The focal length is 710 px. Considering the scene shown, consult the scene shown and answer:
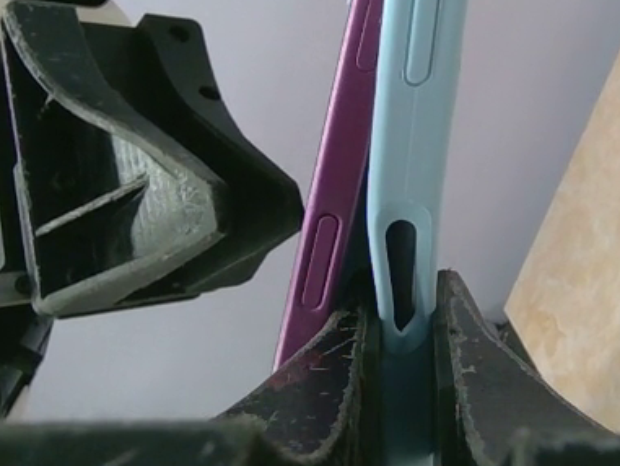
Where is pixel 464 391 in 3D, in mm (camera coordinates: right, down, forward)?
(19, 19, 84)

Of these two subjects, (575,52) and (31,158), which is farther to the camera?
(575,52)

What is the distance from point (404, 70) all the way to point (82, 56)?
163 millimetres

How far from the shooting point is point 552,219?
61.8cm

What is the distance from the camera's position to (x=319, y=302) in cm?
12.5

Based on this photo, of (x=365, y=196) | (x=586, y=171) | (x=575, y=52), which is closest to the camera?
(x=365, y=196)

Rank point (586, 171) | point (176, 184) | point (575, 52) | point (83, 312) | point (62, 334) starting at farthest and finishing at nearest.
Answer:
point (62, 334), point (575, 52), point (586, 171), point (83, 312), point (176, 184)

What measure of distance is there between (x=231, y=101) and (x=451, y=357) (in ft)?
1.92

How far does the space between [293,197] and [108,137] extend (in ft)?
0.18

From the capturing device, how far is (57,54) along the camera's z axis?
228mm

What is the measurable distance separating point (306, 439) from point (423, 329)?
0.04 meters

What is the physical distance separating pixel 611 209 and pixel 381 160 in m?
0.47

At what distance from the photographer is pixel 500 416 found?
2.96 inches

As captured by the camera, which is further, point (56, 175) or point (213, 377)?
point (213, 377)

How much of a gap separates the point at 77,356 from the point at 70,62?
0.56 meters

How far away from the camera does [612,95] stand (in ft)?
1.87

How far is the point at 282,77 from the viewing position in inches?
25.56

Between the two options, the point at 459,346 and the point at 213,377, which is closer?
the point at 459,346

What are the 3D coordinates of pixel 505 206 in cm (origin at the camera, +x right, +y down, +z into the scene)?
(19.8, -2.7, 69.4)

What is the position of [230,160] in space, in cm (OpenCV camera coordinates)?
(-2.3, -2.2, 21.6)

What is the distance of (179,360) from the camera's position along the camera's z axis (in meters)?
0.75

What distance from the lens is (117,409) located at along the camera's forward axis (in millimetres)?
763

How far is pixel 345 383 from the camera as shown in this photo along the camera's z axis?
3.48 inches
